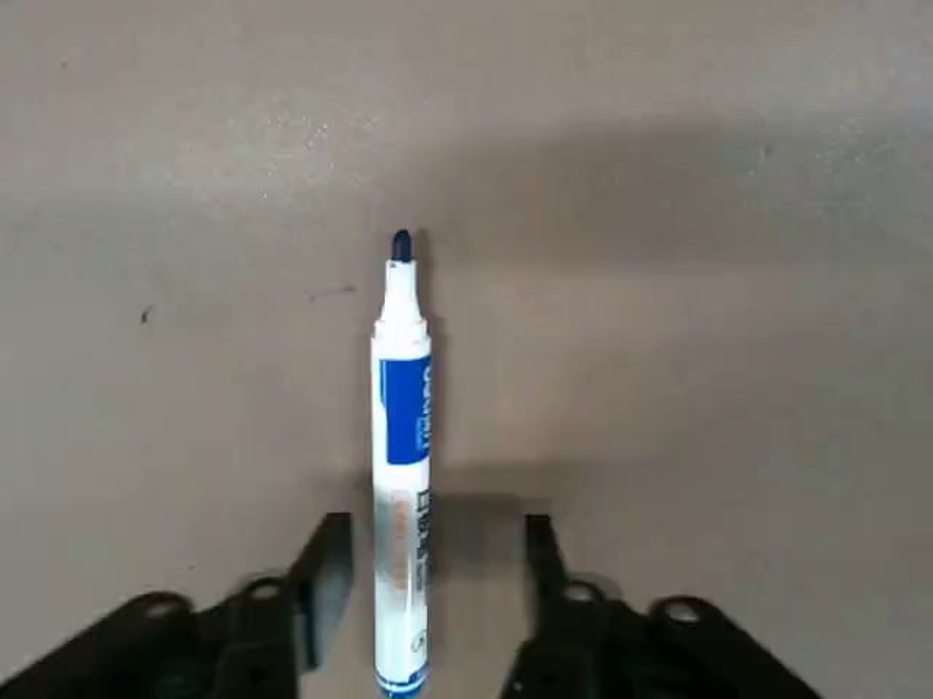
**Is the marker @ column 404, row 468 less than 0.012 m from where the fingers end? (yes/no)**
No.

